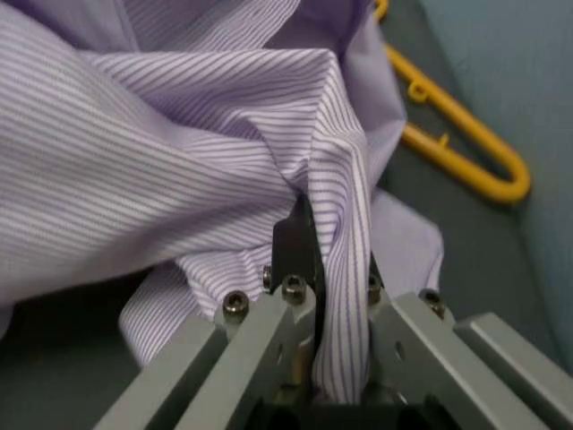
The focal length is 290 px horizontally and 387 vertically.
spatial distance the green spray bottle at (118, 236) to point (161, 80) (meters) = No green spray bottle in view
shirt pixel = (179, 161)
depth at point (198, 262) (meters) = 0.133
